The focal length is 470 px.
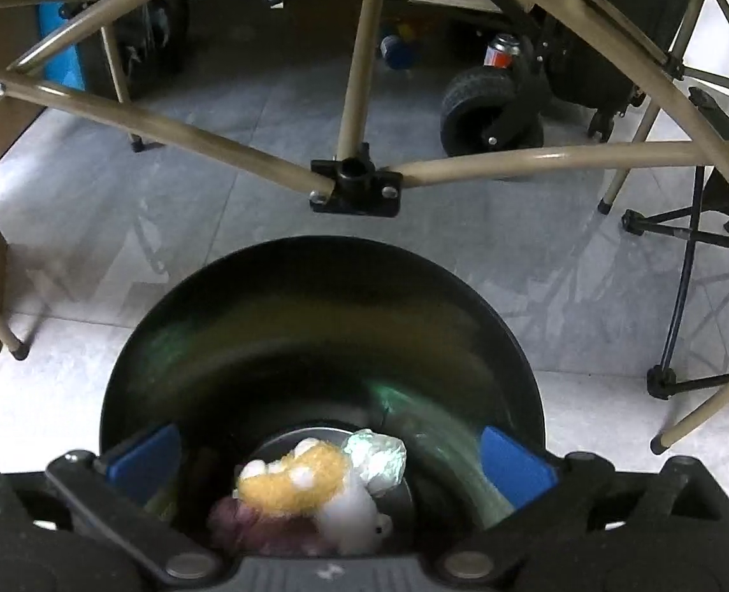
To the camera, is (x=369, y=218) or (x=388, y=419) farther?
(x=369, y=218)

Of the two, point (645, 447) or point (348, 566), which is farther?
point (645, 447)

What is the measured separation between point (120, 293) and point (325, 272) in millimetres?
401

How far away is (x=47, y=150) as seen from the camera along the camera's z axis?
0.738 metres

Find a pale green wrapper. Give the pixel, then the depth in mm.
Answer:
(379, 454), 413 mm

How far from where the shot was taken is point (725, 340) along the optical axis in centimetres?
60.6

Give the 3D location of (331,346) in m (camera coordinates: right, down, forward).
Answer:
(-0.024, 0.037, 0.343)

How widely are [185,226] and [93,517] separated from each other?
629 mm

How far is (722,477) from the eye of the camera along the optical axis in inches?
18.50

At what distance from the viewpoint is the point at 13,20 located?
60.7 cm

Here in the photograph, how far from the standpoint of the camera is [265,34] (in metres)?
1.047

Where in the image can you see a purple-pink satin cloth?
(248,524)

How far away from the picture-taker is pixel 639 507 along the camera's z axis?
0.066 meters

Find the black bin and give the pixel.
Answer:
(318, 314)

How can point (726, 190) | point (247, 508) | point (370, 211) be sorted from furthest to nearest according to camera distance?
1. point (726, 190)
2. point (247, 508)
3. point (370, 211)

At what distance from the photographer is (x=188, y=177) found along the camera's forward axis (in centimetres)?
69.8

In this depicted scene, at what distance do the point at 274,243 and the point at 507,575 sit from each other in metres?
0.232

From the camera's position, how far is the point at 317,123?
0.805 m

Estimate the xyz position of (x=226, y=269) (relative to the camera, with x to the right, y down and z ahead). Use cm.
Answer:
(-7.7, -1.5, 25.9)

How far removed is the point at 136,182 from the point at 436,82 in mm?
643
